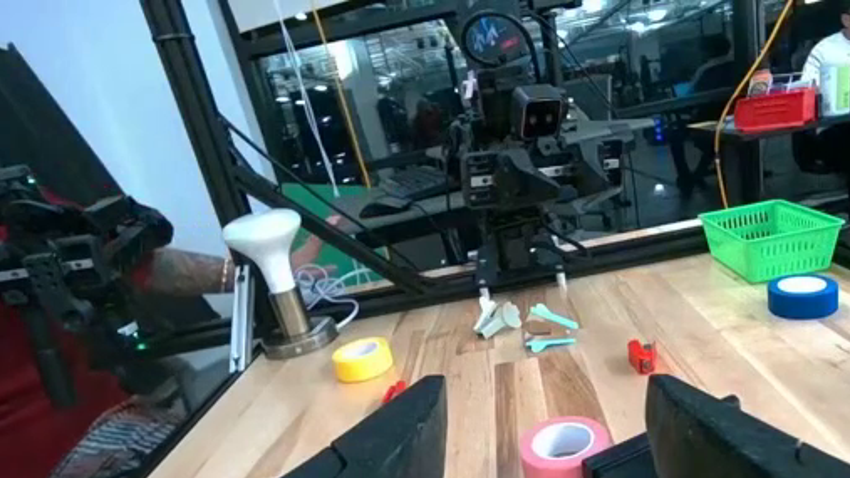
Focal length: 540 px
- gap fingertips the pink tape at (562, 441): 27 centimetres
